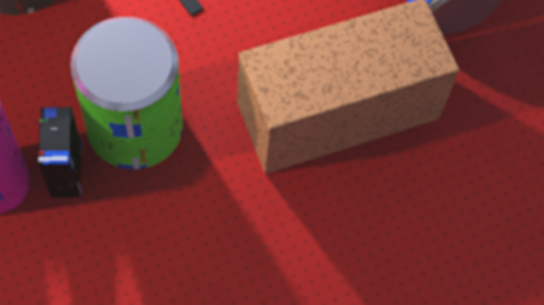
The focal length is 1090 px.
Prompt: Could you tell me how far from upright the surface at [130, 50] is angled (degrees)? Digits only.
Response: 90

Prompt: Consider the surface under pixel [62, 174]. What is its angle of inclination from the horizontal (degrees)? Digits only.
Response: 90

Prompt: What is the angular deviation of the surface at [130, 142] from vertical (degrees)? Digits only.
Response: 0

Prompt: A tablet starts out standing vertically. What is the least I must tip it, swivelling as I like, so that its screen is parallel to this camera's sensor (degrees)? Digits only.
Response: 66

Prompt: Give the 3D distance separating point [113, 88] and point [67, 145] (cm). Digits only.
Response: 6.1

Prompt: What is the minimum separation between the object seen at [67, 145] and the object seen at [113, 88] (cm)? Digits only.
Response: 0.6

